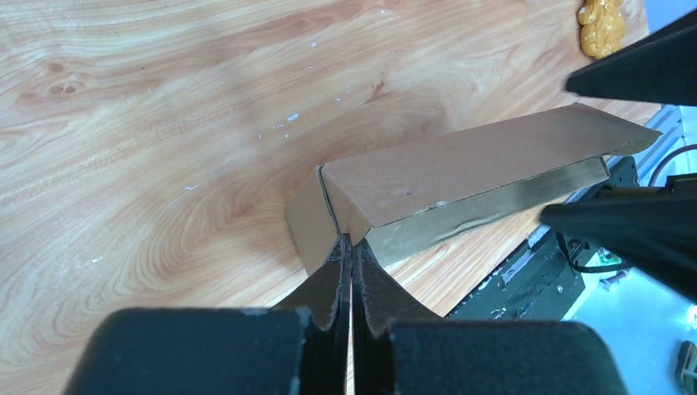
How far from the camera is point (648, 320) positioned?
54.7 centimetres

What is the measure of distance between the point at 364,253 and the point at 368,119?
0.171m

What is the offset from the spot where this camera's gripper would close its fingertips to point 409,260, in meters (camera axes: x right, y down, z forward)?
(0.047, 0.032, 0.148)

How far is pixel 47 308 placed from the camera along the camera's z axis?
17.6 cm

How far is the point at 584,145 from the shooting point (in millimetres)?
178

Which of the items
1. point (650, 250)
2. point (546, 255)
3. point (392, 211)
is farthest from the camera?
point (546, 255)

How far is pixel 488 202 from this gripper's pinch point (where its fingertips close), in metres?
0.077

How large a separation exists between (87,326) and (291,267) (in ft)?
0.378

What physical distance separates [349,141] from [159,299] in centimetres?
16.0

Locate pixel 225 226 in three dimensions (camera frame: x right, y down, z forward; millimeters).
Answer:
(-80, 16, 219)

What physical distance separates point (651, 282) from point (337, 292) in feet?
2.175

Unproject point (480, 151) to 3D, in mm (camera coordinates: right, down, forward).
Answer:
(61, -24, 173)

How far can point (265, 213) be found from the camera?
0.232m

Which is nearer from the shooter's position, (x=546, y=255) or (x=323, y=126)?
(x=323, y=126)

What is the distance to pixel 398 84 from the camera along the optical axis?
0.933 feet

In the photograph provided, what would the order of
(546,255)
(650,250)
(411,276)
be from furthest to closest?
(546,255) → (411,276) → (650,250)

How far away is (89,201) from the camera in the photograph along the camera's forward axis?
0.183m

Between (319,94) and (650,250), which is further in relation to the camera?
(319,94)

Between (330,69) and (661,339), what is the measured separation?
0.687m

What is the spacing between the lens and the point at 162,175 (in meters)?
0.200

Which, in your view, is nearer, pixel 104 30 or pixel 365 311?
pixel 365 311

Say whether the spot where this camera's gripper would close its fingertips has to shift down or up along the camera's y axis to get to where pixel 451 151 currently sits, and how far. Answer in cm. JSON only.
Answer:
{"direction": "up", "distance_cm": 4.1}

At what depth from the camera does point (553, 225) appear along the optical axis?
0.176 metres

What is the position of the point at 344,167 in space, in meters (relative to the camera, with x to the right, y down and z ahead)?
(-0.004, -0.015, 0.157)

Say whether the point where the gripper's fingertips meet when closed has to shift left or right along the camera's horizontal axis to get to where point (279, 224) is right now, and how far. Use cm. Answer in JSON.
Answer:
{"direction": "left", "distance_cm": 4.9}

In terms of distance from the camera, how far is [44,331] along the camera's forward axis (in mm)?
176

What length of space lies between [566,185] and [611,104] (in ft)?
1.230
